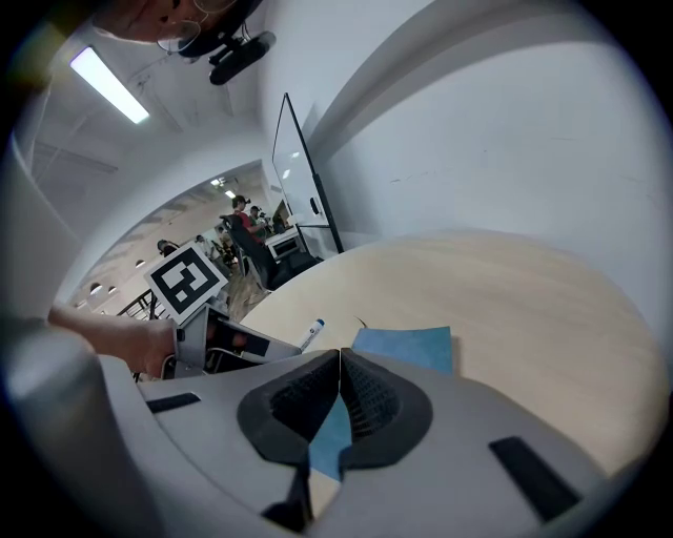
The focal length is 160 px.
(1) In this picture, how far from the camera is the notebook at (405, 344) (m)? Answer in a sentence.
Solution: I'd say 0.22m.
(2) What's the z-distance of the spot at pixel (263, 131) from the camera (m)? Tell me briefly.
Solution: Depth: 2.17m.
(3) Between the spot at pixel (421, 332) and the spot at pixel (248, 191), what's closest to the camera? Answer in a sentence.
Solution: The spot at pixel (421, 332) is closer to the camera.
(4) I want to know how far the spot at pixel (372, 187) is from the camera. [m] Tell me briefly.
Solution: 0.99m from the camera.
